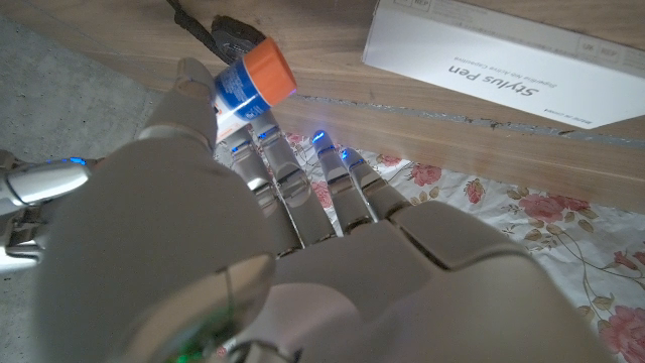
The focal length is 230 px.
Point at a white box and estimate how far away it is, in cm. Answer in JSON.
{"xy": [547, 71], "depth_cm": 14.0}
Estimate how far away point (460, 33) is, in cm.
13.6
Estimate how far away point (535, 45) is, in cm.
13.0
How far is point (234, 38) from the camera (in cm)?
22.2
